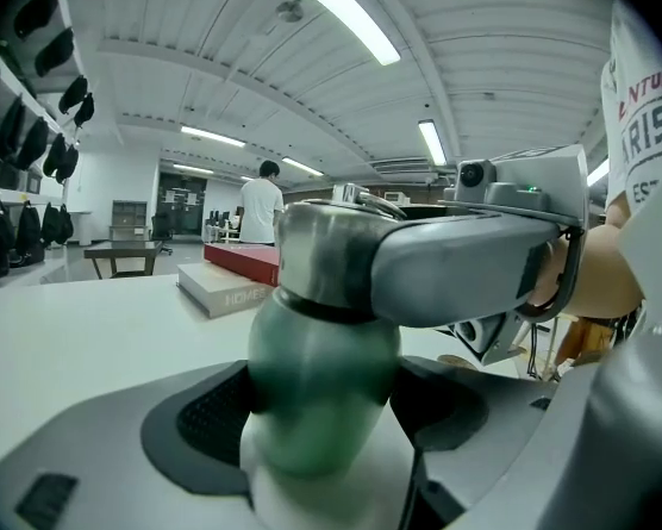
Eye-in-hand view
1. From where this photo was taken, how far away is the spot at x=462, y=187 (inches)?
4.0 in.
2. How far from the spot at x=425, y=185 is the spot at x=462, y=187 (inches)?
179.4 in.
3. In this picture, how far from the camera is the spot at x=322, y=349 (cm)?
6.9 cm.
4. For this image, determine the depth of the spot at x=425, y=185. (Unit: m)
3.734 m.
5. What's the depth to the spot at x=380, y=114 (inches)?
90.1 in.
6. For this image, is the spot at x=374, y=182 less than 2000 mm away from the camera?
No.
